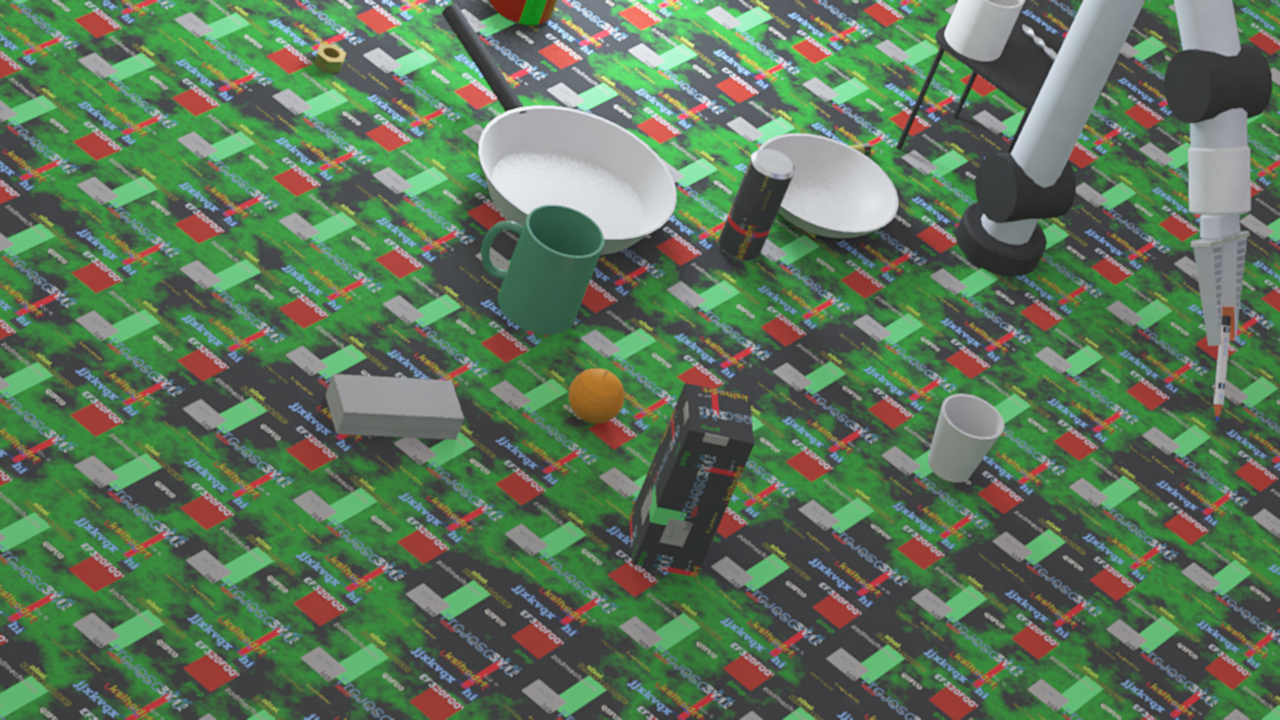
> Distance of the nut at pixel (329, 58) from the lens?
Roughly 479 centimetres
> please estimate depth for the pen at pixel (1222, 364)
Roughly 460 centimetres
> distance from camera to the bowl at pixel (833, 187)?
Roughly 492 centimetres
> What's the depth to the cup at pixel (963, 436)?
Roughly 452 centimetres
